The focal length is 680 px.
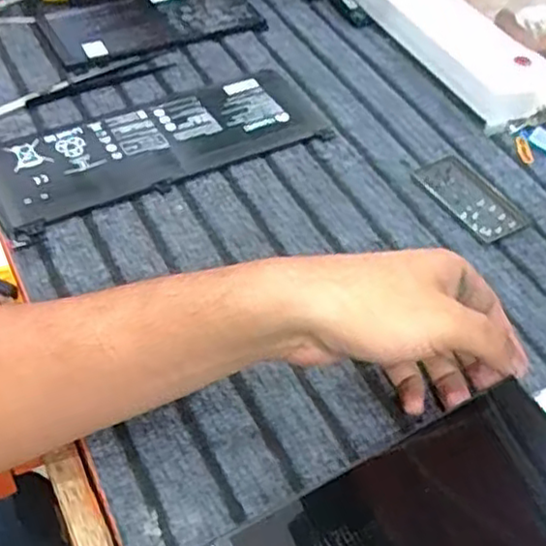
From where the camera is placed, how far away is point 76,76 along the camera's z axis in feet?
1.851

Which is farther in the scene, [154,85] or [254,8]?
[254,8]

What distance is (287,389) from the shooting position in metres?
0.387

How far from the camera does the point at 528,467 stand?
652 mm

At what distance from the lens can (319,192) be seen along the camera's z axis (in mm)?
500

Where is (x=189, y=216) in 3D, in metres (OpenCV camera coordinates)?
(-0.058, -0.038, 0.473)

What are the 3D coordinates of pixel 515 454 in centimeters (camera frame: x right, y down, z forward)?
(22.8, 17.2, 65.2)

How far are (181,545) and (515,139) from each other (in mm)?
413

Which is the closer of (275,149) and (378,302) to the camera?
(378,302)

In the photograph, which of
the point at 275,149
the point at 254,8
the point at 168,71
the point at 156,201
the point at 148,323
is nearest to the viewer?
the point at 148,323

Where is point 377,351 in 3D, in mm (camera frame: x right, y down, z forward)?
(47, 37, 316)

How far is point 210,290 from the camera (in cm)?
30.3

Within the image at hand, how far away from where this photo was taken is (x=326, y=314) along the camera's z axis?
1.003 feet

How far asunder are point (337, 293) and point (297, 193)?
206 mm

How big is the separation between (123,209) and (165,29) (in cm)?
22.6

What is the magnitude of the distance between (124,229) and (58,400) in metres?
0.170

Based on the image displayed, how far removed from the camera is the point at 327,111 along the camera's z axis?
1.849 ft

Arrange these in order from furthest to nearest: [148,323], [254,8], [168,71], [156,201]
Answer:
[254,8] → [168,71] → [156,201] → [148,323]

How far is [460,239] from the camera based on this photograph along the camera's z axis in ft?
1.597

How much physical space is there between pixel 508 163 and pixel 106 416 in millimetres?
372

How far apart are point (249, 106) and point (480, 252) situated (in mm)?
208

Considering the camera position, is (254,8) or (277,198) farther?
(254,8)

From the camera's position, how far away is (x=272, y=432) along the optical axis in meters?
0.366
